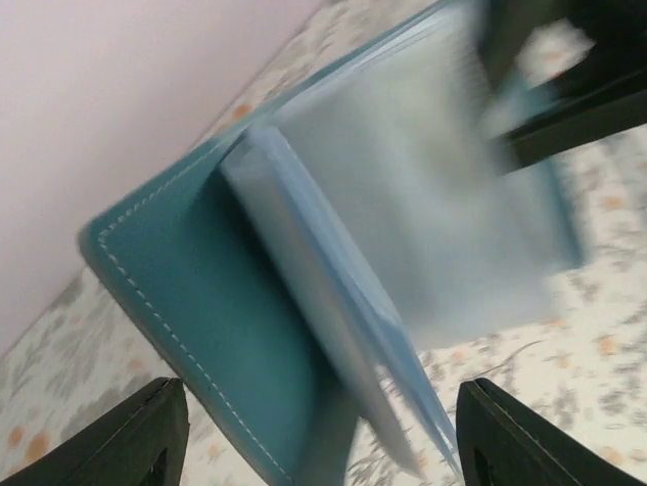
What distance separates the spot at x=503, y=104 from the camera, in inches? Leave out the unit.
4.9
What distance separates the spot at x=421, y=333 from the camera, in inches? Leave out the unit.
6.0
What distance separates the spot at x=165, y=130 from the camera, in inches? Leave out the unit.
23.4
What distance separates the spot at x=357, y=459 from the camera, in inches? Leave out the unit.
15.6
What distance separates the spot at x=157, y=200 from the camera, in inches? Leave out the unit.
3.8
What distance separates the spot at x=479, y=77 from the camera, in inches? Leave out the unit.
4.7
